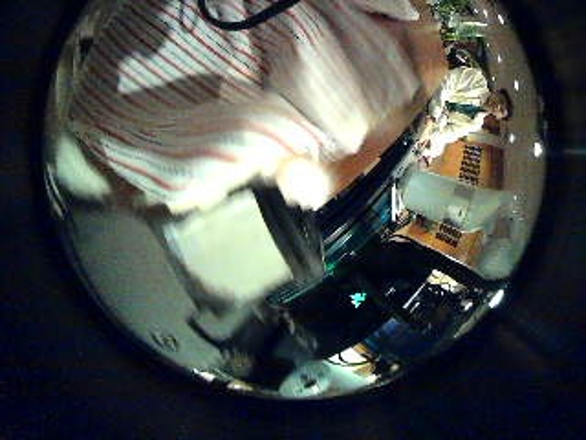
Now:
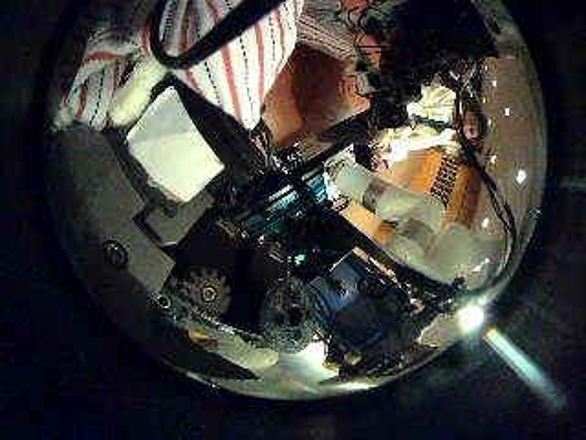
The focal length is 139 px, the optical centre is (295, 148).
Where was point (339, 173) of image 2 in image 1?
[408, 184]
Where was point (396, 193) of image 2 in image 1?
[481, 196]
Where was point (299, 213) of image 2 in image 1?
[359, 247]
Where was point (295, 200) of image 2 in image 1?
[358, 233]
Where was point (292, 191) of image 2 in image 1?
[353, 225]
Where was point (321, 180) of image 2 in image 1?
[387, 198]
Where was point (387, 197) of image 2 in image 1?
[474, 203]
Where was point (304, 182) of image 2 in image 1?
[370, 206]
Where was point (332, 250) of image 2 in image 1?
[403, 282]
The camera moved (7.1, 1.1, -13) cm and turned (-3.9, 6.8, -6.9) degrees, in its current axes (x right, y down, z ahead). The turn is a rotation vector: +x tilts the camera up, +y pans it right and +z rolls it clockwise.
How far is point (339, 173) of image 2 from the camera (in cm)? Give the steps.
In image 1: (408, 184)
Lens distortion: too large to triangulate
Estimated depth ≈ 39.5 cm
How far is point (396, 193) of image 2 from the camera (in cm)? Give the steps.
In image 1: (481, 196)
Lens distortion: too large to triangulate
Estimated depth ≈ 26.8 cm
